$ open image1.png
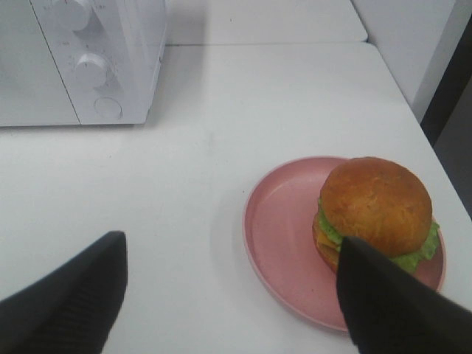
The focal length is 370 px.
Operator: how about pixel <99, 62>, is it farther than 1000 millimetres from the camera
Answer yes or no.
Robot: No
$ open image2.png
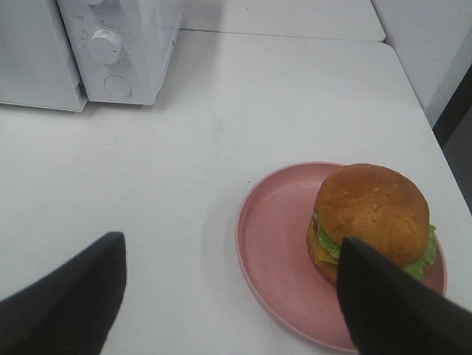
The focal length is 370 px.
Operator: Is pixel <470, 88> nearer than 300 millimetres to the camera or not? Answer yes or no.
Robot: No
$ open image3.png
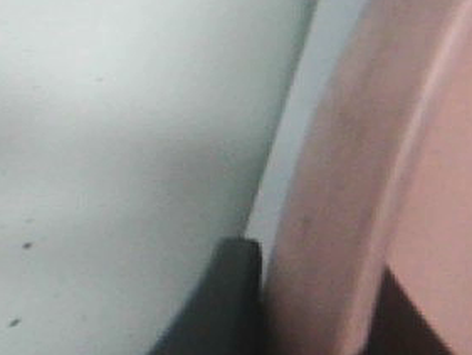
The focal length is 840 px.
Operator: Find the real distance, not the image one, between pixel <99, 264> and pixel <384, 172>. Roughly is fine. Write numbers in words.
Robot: One hundred two millimetres
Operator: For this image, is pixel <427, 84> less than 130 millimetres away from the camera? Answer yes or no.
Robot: Yes
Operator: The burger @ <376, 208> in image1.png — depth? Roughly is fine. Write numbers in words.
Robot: Three hundred ten millimetres
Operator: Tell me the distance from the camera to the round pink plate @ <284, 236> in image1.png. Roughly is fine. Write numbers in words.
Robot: Four hundred ten millimetres
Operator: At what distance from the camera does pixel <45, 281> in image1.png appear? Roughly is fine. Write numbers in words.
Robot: Eighty-one millimetres
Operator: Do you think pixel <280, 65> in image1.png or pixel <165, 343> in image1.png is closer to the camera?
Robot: Pixel <165, 343> in image1.png
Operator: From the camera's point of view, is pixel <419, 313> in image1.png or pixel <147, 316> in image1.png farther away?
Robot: Pixel <147, 316> in image1.png
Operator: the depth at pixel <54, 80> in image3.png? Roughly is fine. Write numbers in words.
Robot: One hundred fifty-nine millimetres
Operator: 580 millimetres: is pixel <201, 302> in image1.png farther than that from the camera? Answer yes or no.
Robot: No
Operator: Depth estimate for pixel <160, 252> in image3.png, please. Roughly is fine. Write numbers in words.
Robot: One hundred eighty millimetres
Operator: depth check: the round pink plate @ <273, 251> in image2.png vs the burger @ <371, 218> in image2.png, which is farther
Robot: The round pink plate
